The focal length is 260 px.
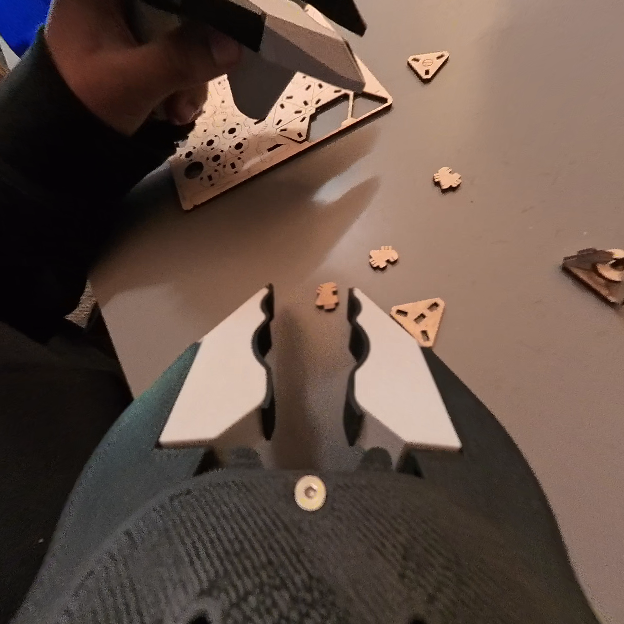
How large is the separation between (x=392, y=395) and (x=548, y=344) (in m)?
0.114

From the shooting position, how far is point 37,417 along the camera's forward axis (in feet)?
0.487

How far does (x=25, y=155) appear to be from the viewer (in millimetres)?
165

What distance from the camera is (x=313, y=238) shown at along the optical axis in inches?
7.07

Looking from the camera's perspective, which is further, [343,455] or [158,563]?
[343,455]

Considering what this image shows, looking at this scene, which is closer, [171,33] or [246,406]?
[246,406]

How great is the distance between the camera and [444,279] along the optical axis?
153 millimetres

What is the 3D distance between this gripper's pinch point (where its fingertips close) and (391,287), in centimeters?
4.8

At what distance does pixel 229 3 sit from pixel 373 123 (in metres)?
0.121

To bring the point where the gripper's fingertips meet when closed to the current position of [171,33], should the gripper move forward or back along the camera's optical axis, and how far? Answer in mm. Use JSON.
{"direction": "back", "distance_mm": 25}

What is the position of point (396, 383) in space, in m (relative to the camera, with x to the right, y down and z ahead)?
(0.025, 0.021, 0.077)

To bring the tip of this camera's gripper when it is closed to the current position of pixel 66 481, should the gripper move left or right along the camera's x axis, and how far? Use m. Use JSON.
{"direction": "left", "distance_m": 0.129}

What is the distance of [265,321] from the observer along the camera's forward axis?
4.06 inches

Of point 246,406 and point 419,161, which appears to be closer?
point 246,406

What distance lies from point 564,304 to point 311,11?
1.091ft

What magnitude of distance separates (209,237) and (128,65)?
0.317 ft

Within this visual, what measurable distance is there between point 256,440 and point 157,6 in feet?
0.568

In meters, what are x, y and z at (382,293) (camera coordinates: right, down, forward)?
(0.043, -0.011, 0.158)

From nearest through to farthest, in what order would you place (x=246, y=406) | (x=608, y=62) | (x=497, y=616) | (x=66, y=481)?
(x=497, y=616), (x=246, y=406), (x=66, y=481), (x=608, y=62)

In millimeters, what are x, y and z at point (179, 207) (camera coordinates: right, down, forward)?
(-108, -86, 214)

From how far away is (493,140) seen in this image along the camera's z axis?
0.174 meters

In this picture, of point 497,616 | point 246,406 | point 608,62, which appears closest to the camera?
point 497,616

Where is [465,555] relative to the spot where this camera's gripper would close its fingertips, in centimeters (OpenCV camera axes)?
(2.5, 5.4, -11.0)

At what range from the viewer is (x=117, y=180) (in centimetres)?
19.6

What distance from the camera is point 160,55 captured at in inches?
5.20

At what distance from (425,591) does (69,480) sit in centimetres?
18.2

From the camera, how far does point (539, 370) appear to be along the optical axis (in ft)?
0.427
